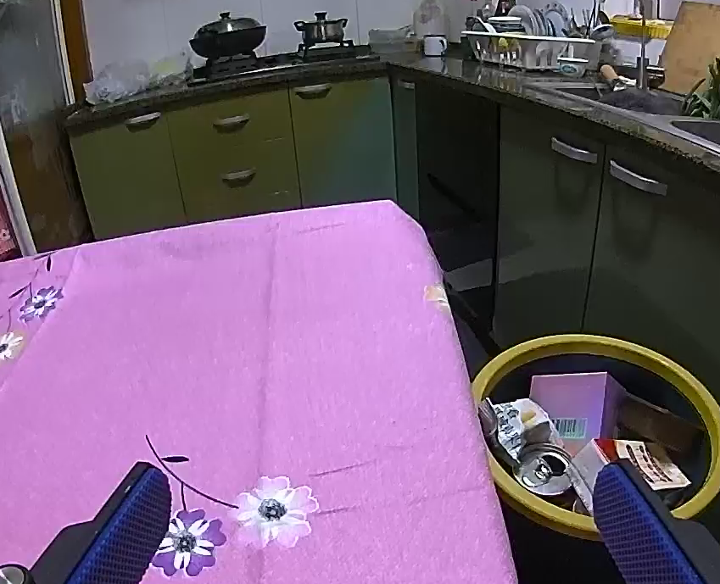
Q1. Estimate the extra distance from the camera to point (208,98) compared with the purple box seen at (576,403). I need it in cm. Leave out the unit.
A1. 140.2

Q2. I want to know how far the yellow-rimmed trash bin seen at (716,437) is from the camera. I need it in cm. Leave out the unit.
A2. 34.8

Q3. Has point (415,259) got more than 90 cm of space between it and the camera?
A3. nope

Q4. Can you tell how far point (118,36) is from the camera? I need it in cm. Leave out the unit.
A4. 204.7

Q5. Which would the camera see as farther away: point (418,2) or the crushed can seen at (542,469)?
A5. point (418,2)

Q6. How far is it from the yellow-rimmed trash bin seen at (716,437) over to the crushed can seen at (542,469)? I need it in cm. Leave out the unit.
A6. 15.6

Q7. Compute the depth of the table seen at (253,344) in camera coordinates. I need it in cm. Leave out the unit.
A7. 43.7

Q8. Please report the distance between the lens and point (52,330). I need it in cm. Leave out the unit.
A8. 48.8

